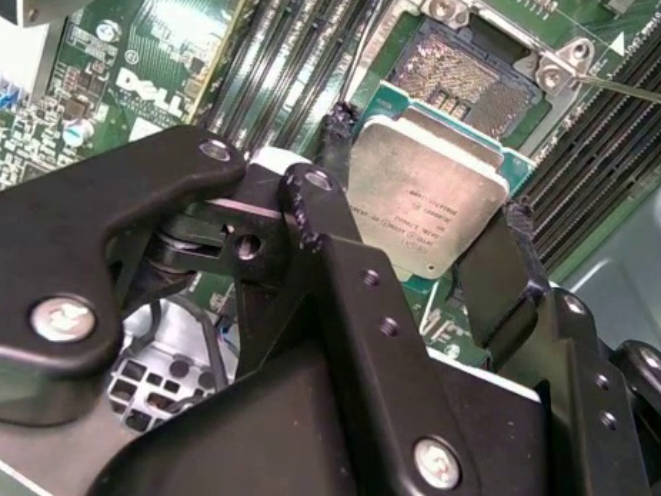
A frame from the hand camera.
Input: The spot at pixel (99, 442) is how far from the camera in inches? Tell me briefly.
Output: Its depth is about 2.6 inches.
Input: I'm wondering how far the spot at pixel (627, 329) is from the spot at pixel (99, 442). I need it in inches. Tell me briefly.
Output: approx 7.6 inches
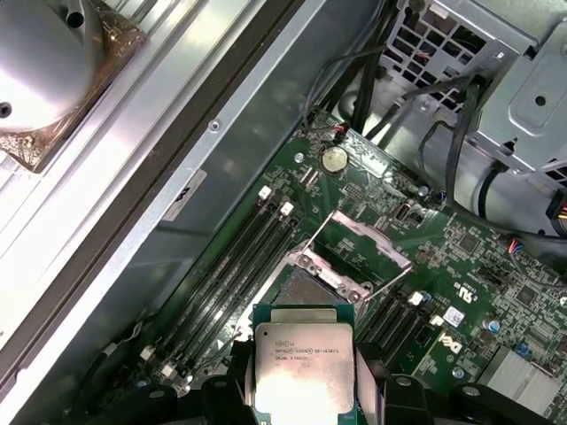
Input: The spot at pixel (60, 112) is how far from the camera in inches? Tell me briefly.
Output: Its depth is about 11.7 inches.
Input: I'm wondering how far the spot at pixel (60, 112) is from the spot at pixel (107, 253). I need it in inches. Tell me briefly.
Output: approx 9.3 inches
